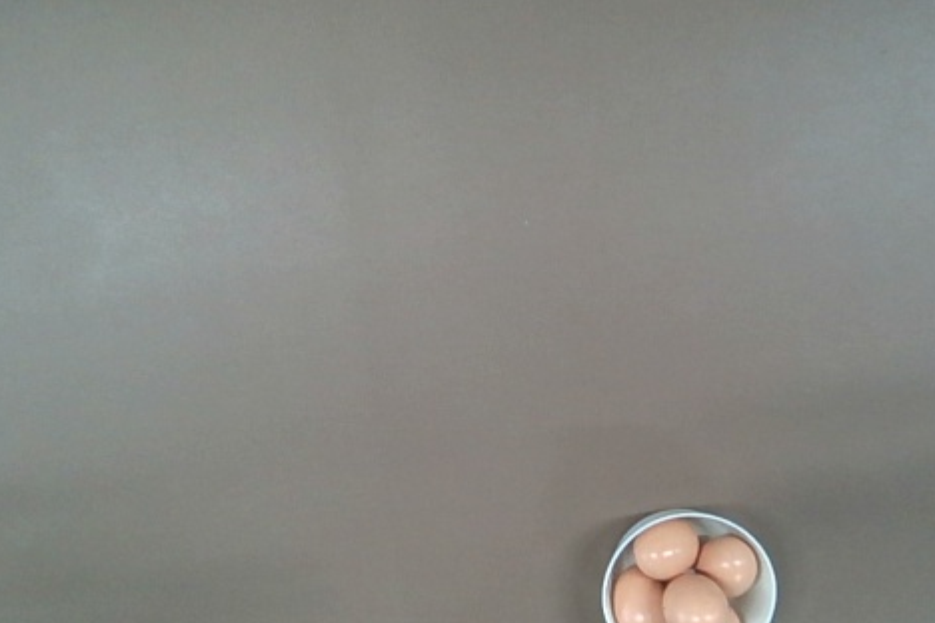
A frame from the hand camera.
<question>Does the brown egg @ column 666, row 552 measure under 7 cm across? Answer in JSON.</question>
<answer>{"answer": true}</answer>
<question>How must the brown egg @ column 666, row 552 translate in the camera frame (left/right, up/down, forward/back) to arrive where the bowl @ column 754, row 606 is? Give it in centimeters. Count left and up and forward as positive. Answer in JSON.</question>
<answer>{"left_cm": -6.5, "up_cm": -4.2, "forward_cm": 1.7}</answer>
